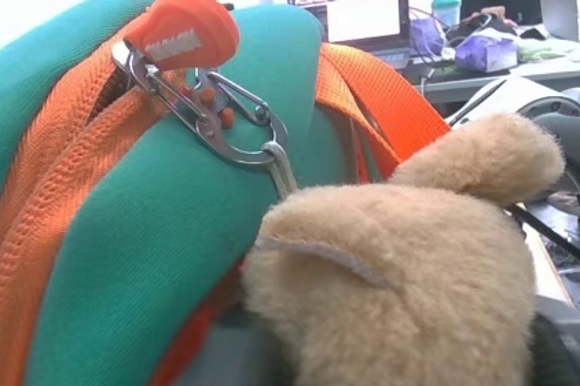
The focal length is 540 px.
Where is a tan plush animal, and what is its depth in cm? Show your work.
Location: (391, 287)
Opposite edges: (282, 341), (528, 366)
Apparent span = √((528 - 282)² + (366 - 341)²) = 247 px
Actual span ≈ 3.5 cm
Distance = focal length · actual span / apparent span = 540 · 3.5 / 247 = 7.7 cm
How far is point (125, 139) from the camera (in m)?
0.097
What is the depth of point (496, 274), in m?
0.078
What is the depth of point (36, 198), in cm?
9.0
